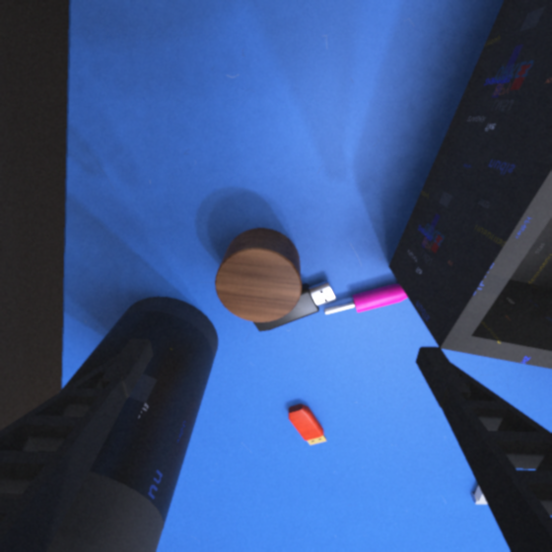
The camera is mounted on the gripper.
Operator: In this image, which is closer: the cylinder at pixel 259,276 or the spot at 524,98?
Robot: spot at 524,98
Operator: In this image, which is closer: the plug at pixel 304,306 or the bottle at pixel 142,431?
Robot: bottle
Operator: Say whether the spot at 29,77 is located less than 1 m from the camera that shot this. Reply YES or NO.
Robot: YES
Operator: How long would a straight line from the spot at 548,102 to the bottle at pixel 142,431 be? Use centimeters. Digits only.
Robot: 16.9
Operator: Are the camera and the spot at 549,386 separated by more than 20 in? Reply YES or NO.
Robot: NO
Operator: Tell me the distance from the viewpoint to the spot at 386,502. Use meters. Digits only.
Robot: 0.287
